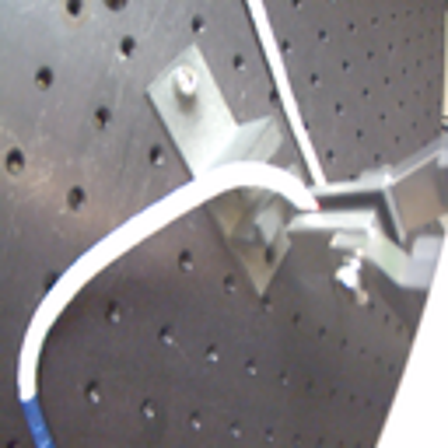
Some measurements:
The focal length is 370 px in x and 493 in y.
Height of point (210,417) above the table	0.000 m
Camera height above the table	0.131 m
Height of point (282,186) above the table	0.038 m
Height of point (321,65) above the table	0.000 m
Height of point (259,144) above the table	0.027 m
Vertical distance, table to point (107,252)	0.017 m
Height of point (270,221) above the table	0.028 m
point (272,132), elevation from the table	0.027 m
